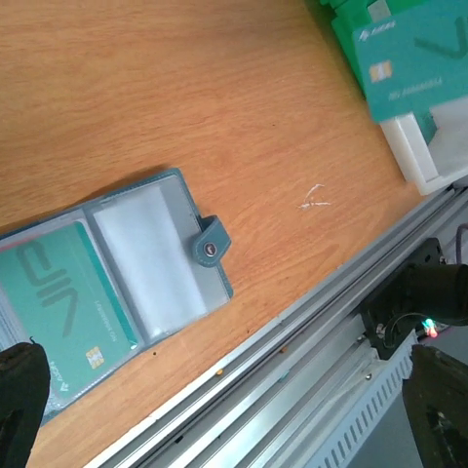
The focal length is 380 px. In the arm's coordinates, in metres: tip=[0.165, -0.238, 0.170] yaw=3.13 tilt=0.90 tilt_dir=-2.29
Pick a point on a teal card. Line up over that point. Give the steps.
Teal card: at (52, 275)
Going straight down, the gripper lands at: (56, 328)
Offset right in the picture ≈ -0.004 m
Offset up in the picture ≈ 0.029 m
Picture right, in the arm's axes = (cos(yaw), sin(yaw)) = (cos(3.13), sin(3.13)) = (-1.000, 0.012)
Picture up, in the arm's axes = (-sin(yaw), cos(yaw)) = (-0.012, -1.000)
Move = offset right · picture right + offset up · picture up = -0.004 · (-1.000, 0.012) + 0.029 · (-0.012, -1.000) = (0.004, -0.029) m
Target = tip + move = (0.165, -0.238) + (0.004, -0.029) = (0.169, -0.267) m
Length of the move = √(0.004² + (-0.029)²) = 0.029 m
Lined up to begin with (within 0.02 m)? 0.029 ≥ 0.02, so no
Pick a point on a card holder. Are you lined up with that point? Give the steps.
Card holder: at (95, 282)
Going straight down, the gripper lands at: (56, 328)
Offset right in the picture ≈ 0.020 m
Offset up in the picture ≈ 0.026 m
Picture right, in the arm's axes = (cos(yaw), sin(yaw)) = (cos(3.13), sin(3.13)) = (-1.000, 0.012)
Picture up, in the arm's axes = (-sin(yaw), cos(yaw)) = (-0.012, -1.000)
Move = offset right · picture right + offset up · picture up = 0.020 · (-1.000, 0.012) + 0.026 · (-0.012, -1.000) = (-0.020, -0.026) m
Target = tip + move = (0.165, -0.238) + (-0.020, -0.026) = (0.145, -0.264) m
Length of the move = √((-0.020)² + (-0.026)²) = 0.033 m
Lined up (within 0.02 m)? 0.033 ≥ 0.02, so no
